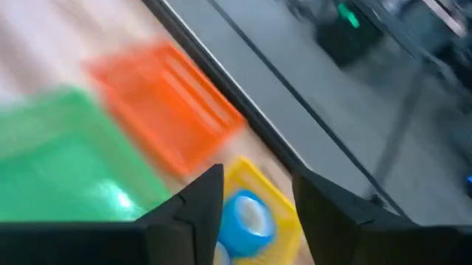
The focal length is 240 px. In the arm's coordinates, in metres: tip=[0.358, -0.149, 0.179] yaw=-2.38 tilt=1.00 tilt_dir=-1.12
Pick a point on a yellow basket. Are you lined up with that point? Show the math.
Yellow basket: pixel (276, 213)
Where the gripper would land if lowered vertically: (167, 238)
Error right in the image ≈ 0.120 m
Error up in the image ≈ 0.033 m
Image right, in the arm's axes = (cos(yaw), sin(yaw)) = (cos(-2.38), sin(-2.38)) = (-0.724, -0.690)
Image up, in the arm's axes = (-sin(yaw), cos(yaw)) = (0.690, -0.724)
Move = error right × image right + error up × image up = 0.120 × (-0.724, -0.690) + 0.033 × (0.690, -0.724) = (-0.064, -0.107) m
Goal = tip + move = (0.358, -0.149) + (-0.064, -0.107) = (0.294, -0.256) m
Distance to move = √((-0.064)² + (-0.107)²) = 0.125 m
Lined up (within 0.02 m)? 0.125 ≥ 0.02, so no
